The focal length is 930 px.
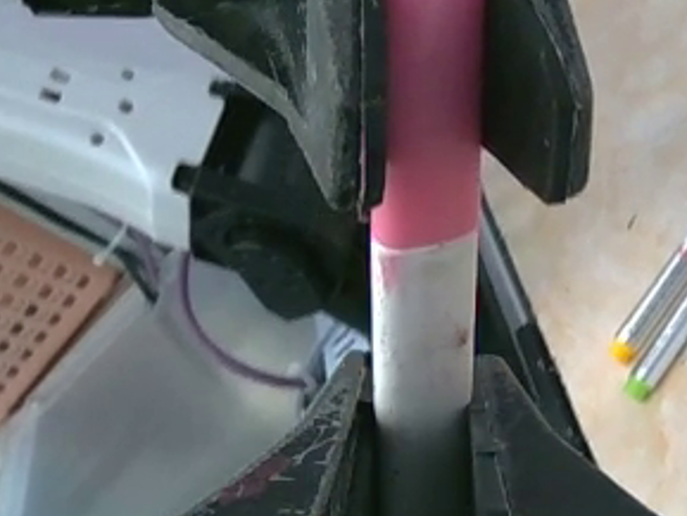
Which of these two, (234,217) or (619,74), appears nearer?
(234,217)

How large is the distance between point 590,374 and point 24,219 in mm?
554

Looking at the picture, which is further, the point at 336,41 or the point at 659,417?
the point at 659,417

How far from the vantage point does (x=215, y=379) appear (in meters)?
0.64

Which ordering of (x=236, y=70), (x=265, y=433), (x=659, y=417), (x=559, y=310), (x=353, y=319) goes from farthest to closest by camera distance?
(x=265, y=433), (x=353, y=319), (x=559, y=310), (x=659, y=417), (x=236, y=70)

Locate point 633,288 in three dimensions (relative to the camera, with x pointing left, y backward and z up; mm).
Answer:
(-124, -388, -13)

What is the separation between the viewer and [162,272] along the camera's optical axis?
79.6 centimetres

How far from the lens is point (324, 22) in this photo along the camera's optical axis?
93 mm

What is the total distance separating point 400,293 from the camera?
0.11m

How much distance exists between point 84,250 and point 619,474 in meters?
0.59

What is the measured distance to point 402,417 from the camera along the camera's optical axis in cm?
11.4

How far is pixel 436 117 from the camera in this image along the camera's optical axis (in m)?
0.10

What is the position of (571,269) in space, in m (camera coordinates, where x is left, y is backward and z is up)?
(-0.106, -0.423, -0.006)

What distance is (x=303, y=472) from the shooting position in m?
0.10

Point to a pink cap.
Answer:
[429, 77]

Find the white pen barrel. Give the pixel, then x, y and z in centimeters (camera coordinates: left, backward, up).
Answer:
(417, 502), at (-0.9, -11.7, -3.1)

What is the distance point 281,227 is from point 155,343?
0.39 metres

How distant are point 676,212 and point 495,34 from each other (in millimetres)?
320

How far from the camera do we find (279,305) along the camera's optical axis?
0.43 m
